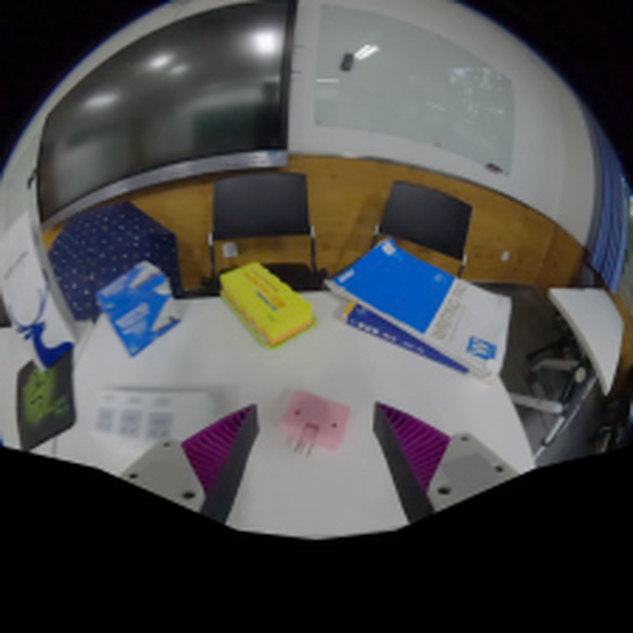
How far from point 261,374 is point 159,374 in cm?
14.7

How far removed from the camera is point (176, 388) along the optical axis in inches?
10.68

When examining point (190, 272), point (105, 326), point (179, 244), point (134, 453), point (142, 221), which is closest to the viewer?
point (134, 453)

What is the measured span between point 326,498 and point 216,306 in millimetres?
332

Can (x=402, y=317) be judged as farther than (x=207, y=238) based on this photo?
No

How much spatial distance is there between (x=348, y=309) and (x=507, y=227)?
6.717ft

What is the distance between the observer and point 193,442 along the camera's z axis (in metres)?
0.101

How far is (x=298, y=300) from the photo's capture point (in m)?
0.351

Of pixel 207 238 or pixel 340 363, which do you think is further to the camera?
pixel 207 238

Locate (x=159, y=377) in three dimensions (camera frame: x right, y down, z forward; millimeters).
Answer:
(-215, 84, 280)

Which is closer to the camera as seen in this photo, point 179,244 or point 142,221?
point 142,221

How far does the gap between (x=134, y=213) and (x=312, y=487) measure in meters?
1.296

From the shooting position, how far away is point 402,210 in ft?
3.527

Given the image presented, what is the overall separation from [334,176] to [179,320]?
1.163 meters

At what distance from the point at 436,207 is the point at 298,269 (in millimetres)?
739

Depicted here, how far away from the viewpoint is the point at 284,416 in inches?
9.36

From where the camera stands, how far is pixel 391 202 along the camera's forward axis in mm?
1075

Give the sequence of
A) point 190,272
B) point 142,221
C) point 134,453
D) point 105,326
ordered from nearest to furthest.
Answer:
point 134,453 → point 105,326 → point 142,221 → point 190,272

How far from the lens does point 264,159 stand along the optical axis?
0.965 m

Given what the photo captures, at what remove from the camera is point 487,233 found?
1530 mm

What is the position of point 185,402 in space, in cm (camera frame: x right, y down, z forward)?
(-14.4, 9.5, 23.0)

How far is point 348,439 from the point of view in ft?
0.803

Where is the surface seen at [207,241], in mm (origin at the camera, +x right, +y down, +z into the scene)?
(-650, -440, 1326)
